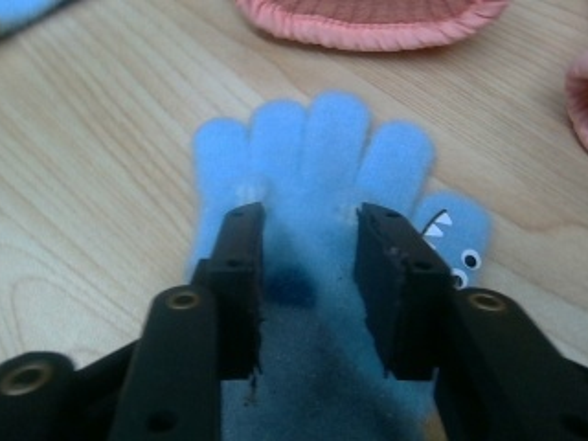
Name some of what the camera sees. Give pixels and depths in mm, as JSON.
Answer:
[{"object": "blue glove", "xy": [313, 157], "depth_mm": 112}]

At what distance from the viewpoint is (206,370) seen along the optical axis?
5.2 centimetres

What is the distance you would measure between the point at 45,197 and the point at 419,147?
4.88 inches

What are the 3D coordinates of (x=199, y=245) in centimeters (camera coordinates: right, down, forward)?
(-2.8, 0.7, 11.6)

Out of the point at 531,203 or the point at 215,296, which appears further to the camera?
the point at 531,203

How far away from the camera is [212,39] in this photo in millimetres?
159

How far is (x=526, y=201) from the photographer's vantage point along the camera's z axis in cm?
12.5

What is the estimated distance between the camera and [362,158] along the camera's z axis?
115 millimetres

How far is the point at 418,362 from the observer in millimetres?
73

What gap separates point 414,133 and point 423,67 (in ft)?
0.110

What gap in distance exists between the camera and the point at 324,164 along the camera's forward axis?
0.363 ft

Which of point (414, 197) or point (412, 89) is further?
point (412, 89)

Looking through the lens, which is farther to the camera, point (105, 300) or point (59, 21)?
point (59, 21)

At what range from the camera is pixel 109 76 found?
0.152 metres

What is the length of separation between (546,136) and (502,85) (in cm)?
2.4

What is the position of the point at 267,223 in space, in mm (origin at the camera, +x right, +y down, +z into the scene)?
(-7, 1, 103)

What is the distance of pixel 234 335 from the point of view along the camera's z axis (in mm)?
71

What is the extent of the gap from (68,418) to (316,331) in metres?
0.062
